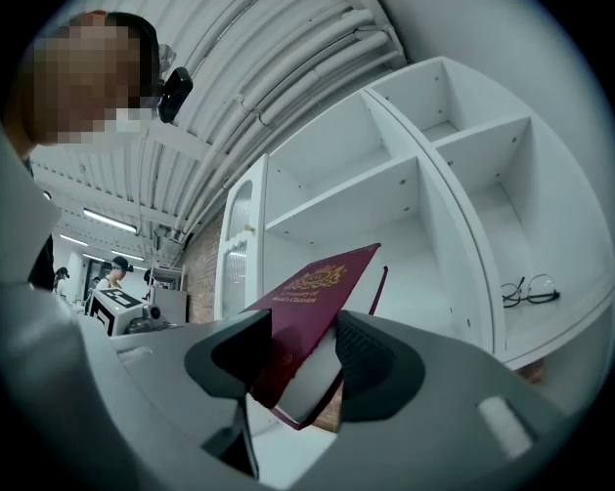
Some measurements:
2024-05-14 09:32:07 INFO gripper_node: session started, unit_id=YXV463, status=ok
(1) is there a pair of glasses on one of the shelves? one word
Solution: Yes
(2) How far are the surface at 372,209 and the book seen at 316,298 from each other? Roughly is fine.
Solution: 302 millimeters.
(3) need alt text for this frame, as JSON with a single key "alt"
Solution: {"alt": "Fisheye view of a gripper holding a maroon book with gold lettering in front of white shelves"}
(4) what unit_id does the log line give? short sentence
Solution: The unit_id in the log is YXV463.
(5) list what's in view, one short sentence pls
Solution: A maroon book held in gripper jaws, a white shelving unit, a pair of glasses, a white ceiling with pipes and lights, and a few people.
